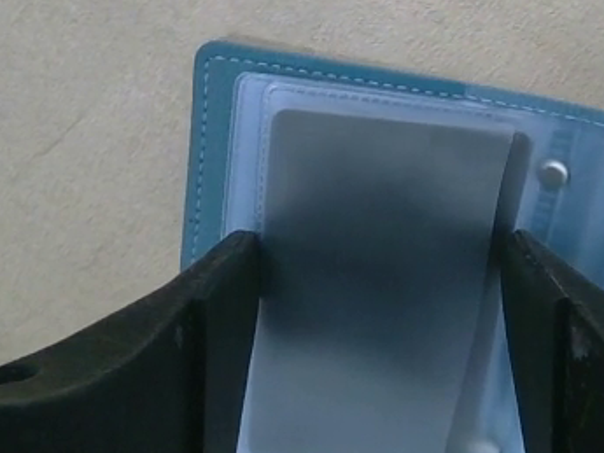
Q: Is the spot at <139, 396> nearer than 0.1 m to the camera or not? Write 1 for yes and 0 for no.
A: 1
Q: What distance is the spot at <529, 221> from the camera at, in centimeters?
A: 14.5
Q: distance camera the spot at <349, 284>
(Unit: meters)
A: 0.157
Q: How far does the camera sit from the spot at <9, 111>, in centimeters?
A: 17.3
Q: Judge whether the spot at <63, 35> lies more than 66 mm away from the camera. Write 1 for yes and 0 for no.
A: 1
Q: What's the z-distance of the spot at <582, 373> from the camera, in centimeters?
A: 8.7
